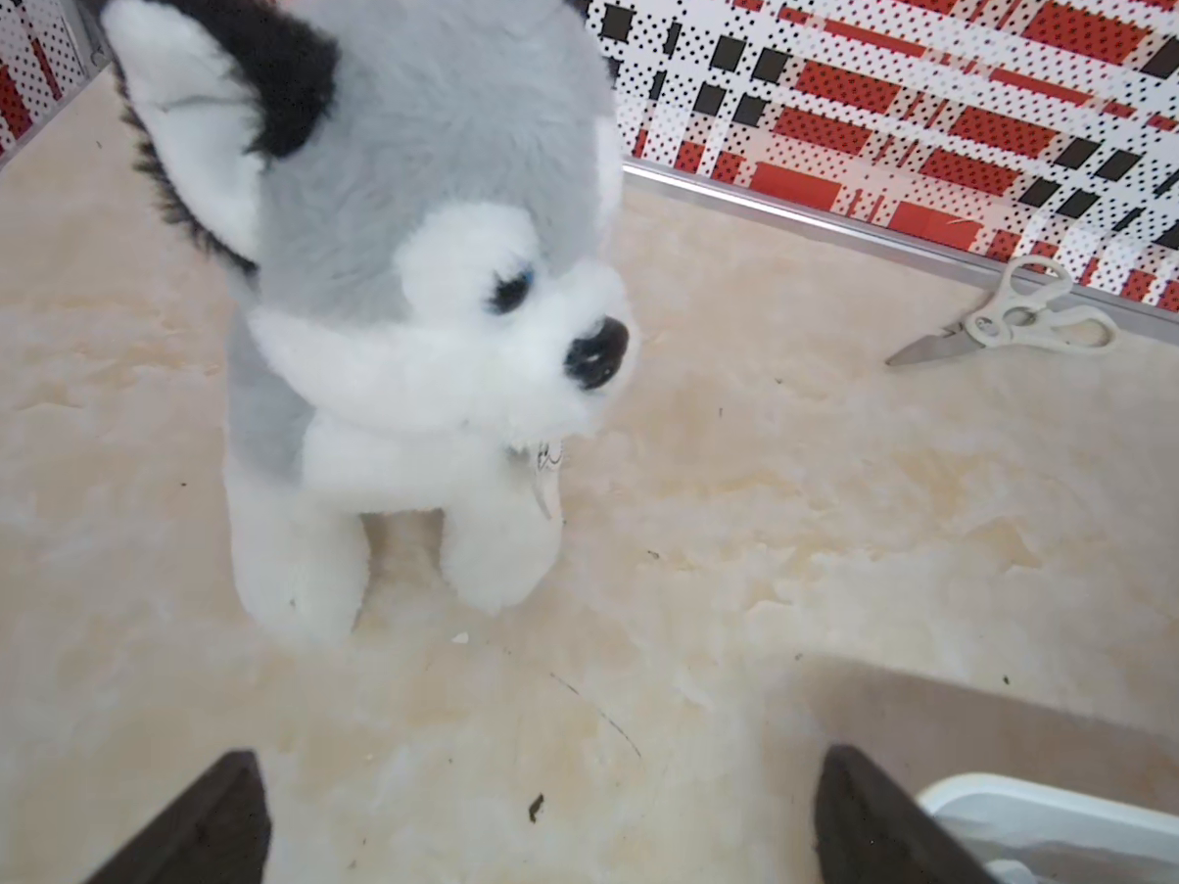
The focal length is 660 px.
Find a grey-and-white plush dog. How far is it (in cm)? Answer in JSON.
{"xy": [380, 128], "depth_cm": 12.8}
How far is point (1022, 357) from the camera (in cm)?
43.9
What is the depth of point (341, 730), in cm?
26.0
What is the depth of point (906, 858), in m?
0.073
